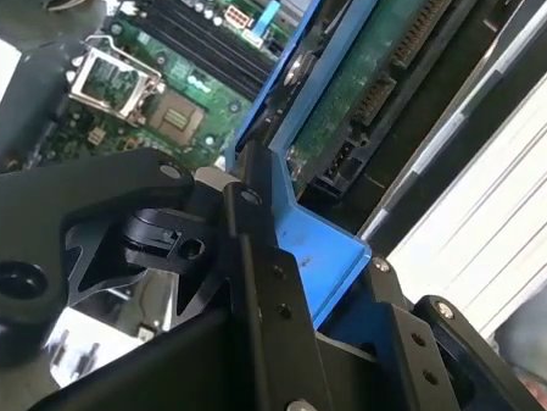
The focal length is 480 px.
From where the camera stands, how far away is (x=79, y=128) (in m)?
0.437

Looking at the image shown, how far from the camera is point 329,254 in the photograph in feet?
0.398

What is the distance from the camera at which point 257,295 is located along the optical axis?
8.1 centimetres

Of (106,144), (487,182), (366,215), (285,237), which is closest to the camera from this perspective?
(285,237)

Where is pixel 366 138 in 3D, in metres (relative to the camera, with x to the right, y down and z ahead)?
(0.027, -0.020, 0.141)

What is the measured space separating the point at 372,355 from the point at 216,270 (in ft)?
0.117

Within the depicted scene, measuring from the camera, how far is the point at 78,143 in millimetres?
442

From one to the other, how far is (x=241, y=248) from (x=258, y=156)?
0.060 meters

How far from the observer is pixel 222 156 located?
0.454 meters

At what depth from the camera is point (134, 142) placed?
0.438m

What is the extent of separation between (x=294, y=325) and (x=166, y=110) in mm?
380

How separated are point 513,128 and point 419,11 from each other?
1.318ft

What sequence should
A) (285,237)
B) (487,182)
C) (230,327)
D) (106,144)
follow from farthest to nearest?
(487,182), (106,144), (285,237), (230,327)

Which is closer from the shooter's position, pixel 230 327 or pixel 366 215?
pixel 230 327

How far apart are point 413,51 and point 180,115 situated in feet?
1.080

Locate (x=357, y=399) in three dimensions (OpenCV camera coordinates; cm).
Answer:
(1.4, 3.3, 8.2)

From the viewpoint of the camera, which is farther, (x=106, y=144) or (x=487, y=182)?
(x=487, y=182)

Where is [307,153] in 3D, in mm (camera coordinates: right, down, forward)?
(11, -17, 153)

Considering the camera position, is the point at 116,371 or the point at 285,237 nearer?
the point at 116,371

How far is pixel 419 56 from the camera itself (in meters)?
0.133

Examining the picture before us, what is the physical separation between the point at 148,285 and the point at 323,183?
0.306 meters

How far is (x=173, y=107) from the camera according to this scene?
0.431m

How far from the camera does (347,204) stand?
14.5 centimetres
